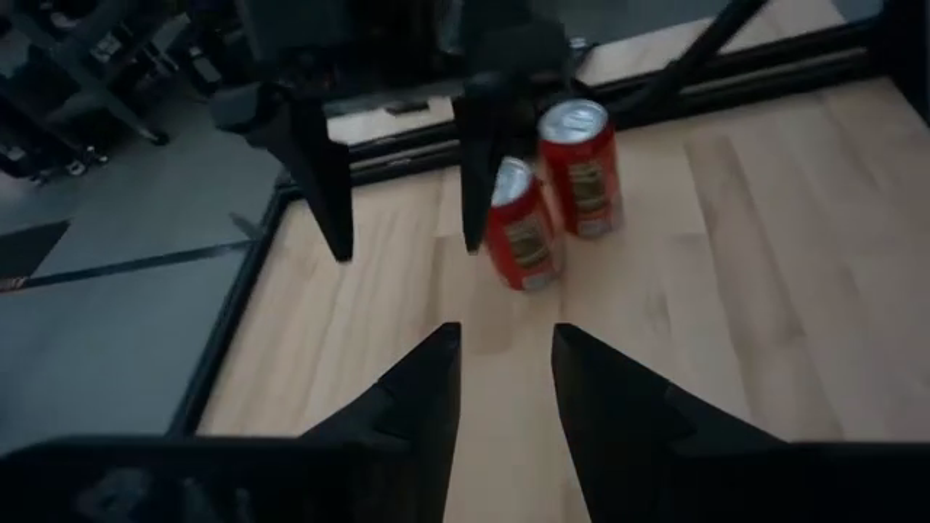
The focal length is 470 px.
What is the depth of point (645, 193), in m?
0.477
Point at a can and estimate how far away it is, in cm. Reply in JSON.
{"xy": [576, 130], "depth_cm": 38.5}
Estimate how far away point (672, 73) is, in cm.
48.4
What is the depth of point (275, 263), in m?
0.613
